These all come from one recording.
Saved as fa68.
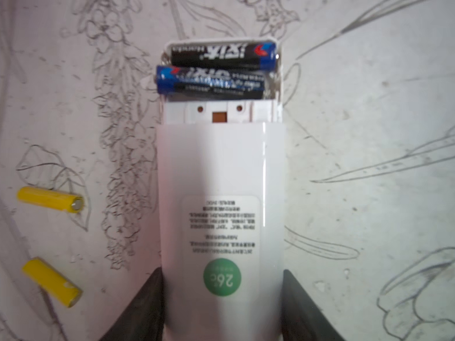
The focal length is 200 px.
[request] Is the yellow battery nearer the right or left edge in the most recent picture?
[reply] left
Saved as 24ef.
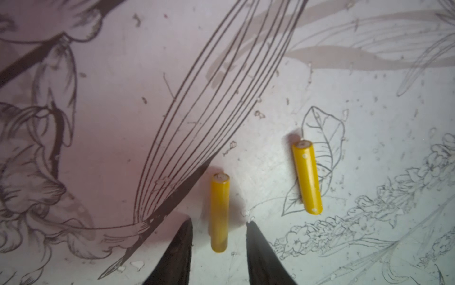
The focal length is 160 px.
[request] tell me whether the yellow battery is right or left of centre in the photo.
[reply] right
